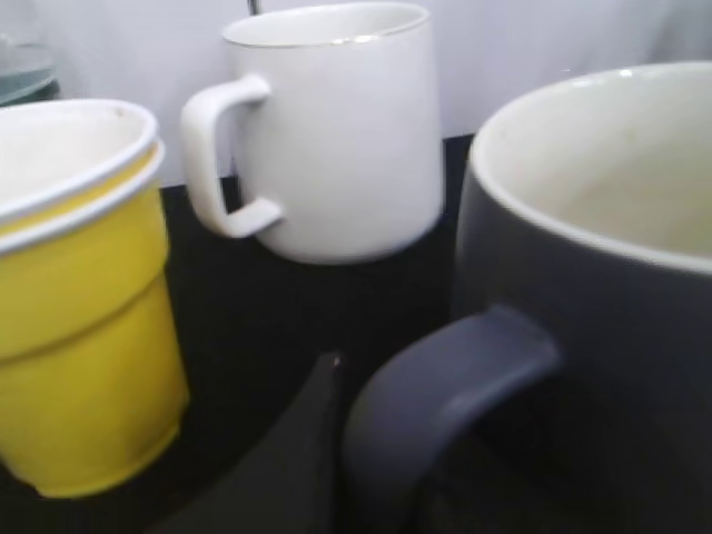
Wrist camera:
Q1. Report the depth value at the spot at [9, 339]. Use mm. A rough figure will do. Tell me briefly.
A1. 103 mm or so.

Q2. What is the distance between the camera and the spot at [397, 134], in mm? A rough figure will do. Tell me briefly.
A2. Somewhere near 201 mm.

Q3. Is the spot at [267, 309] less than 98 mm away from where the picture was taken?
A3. No

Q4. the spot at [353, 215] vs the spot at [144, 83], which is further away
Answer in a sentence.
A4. The spot at [144, 83] lies farther out.

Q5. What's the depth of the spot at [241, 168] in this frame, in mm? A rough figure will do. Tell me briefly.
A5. Somewhere near 218 mm.

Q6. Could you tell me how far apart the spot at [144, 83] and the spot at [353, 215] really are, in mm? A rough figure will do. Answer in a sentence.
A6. They're about 139 mm apart.

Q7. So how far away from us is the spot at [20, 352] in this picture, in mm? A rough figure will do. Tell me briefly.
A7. Approximately 106 mm.

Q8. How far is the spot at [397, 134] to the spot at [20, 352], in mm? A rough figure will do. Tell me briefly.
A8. About 139 mm, straight-line.

